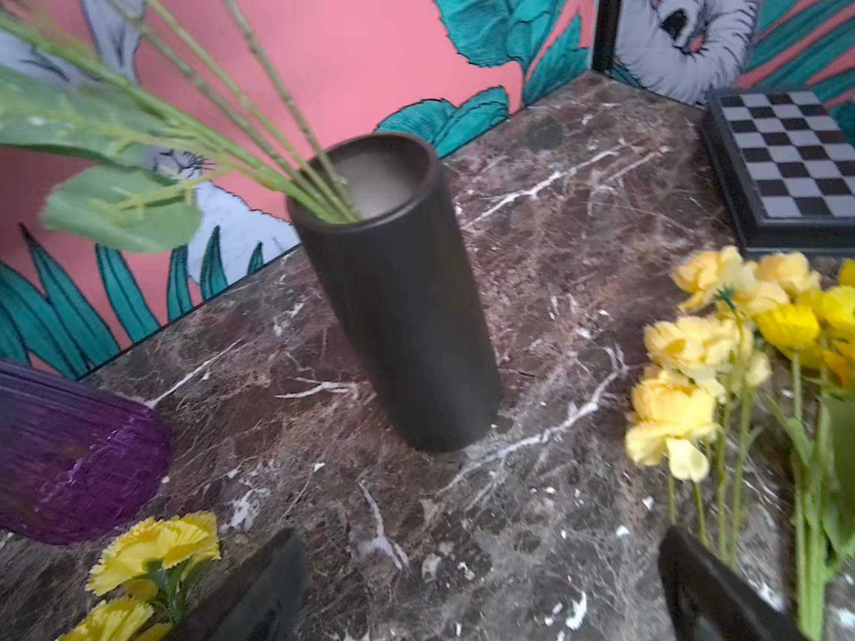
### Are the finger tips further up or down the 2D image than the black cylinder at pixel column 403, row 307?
In the 2D image, the finger tips appear further down.

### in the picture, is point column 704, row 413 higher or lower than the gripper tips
In the picture, point column 704, row 413 appears higher than the gripper tips.

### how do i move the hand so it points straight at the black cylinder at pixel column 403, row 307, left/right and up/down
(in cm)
Just 3.7 centimetres left and 1.3 centimetres up.

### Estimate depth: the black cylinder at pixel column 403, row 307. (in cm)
The camera is 18.7 centimetres from the black cylinder at pixel column 403, row 307.

